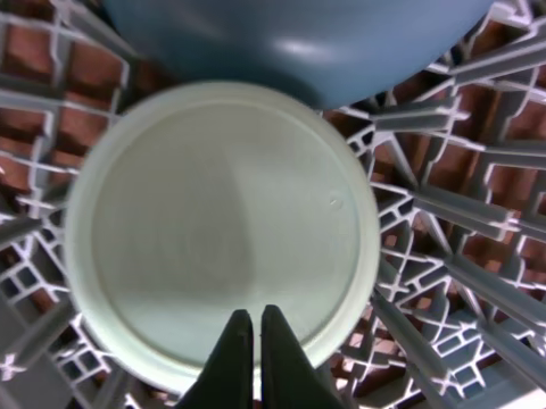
Which of the two, the spot at column 211, row 58 or the spot at column 315, row 384, is further from the camera?
[1] the spot at column 211, row 58
[2] the spot at column 315, row 384
-> 1
Hey, which is nearer the camera, the spot at column 290, row 375 or the spot at column 188, row 182?
[1] the spot at column 188, row 182
[2] the spot at column 290, row 375
-> 2
For this image, determine the depth of the spot at column 477, row 105.
[1] 139 mm
[2] 236 mm
-> 2
Is the separation between the spot at column 156, row 173 and the camera under 220 mm?
[1] No
[2] Yes
-> 2
How far from the camera would you say the spot at column 446, row 352 is?
[1] 249 mm
[2] 147 mm
-> 1
Measure the spot at column 290, row 375 to the spot at column 188, row 182, straight line.
[1] 69 mm
[2] 142 mm
-> 1
Between the spot at column 315, row 384 and the spot at column 446, row 352, what's the distance?
[1] 224 mm
[2] 415 mm
-> 1
